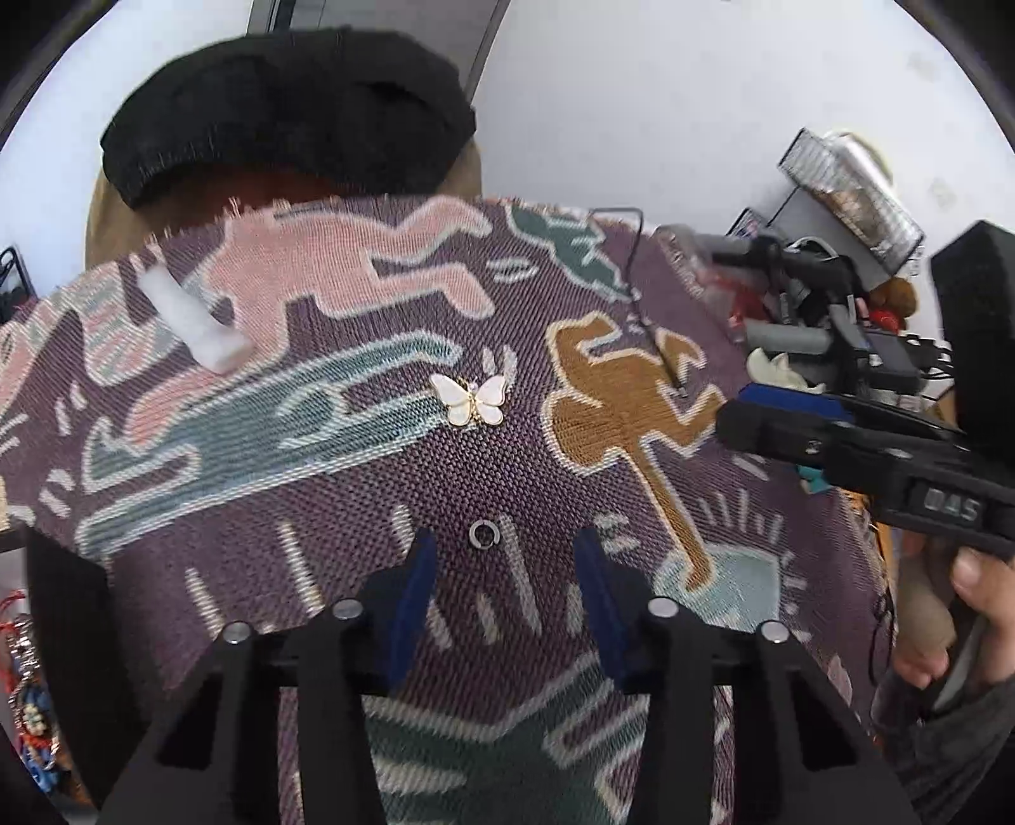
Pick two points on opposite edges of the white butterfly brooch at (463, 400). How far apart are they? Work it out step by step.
Real size ≈ 3.3 cm
Opposite edges: (440, 400), (504, 401)
Size in pixels = √((504 - 440)² + (401 - 400)²) = 64 px
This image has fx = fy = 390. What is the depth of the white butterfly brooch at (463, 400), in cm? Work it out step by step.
Depth = focal length · real size / size in pixels = 390 · 3.3 / 64 = 20.1 cm
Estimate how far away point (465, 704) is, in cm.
12.4
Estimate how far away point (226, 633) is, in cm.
6.2
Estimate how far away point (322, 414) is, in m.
0.170
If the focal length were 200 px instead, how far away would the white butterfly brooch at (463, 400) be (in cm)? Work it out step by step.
Depth = focal length · real size / size in pixels = 200 · 3.3 / 64 = 10.3 cm
